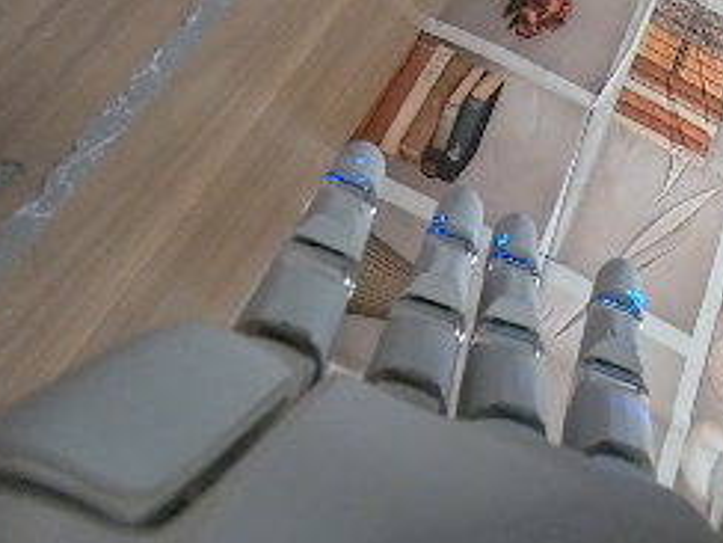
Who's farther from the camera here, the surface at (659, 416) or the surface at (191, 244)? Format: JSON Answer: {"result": "surface at (659, 416)"}
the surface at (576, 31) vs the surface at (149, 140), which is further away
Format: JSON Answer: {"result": "surface at (576, 31)"}
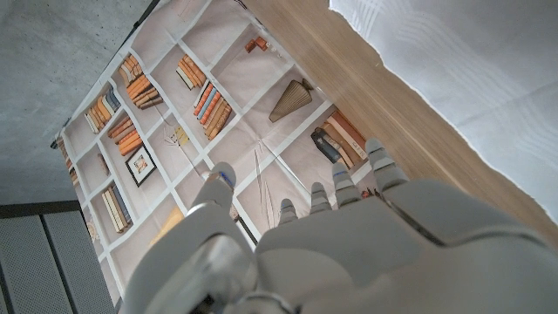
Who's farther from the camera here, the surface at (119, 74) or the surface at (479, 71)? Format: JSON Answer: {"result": "surface at (119, 74)"}
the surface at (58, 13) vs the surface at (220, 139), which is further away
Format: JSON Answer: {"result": "surface at (58, 13)"}
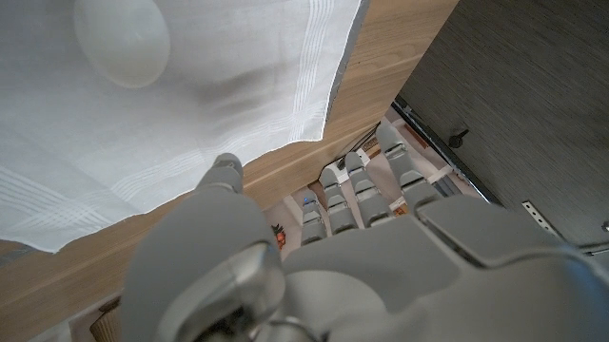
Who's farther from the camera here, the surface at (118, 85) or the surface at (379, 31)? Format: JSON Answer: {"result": "surface at (379, 31)"}
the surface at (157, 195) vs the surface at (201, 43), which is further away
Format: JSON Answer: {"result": "surface at (157, 195)"}
